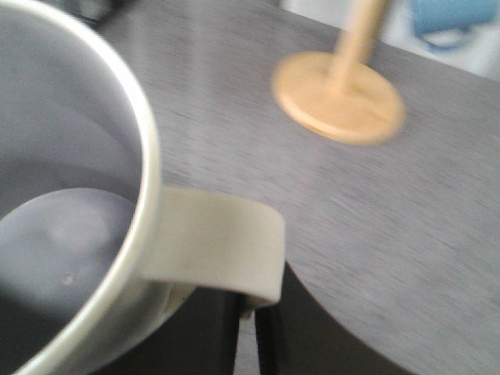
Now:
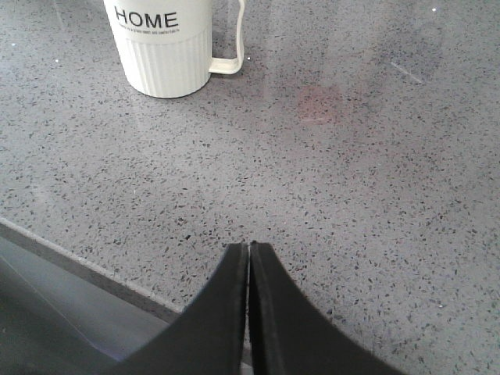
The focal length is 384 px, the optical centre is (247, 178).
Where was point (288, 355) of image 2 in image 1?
on the gripper
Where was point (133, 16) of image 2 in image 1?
out of view
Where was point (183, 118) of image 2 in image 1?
out of view
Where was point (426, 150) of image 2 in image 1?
out of view
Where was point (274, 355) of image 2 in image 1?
on the gripper
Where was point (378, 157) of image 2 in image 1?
out of view
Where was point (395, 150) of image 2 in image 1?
out of view
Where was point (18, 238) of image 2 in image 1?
out of view
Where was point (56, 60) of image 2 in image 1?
out of view
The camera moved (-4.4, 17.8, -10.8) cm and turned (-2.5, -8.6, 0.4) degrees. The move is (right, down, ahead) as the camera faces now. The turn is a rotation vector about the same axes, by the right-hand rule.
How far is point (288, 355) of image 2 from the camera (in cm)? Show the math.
Match in image 1: it moves with the camera, so can't triangulate
Depth: about 6.1 cm
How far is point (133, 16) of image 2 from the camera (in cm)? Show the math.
Match in image 1: out of view, so can't triangulate
Depth: about 26.0 cm
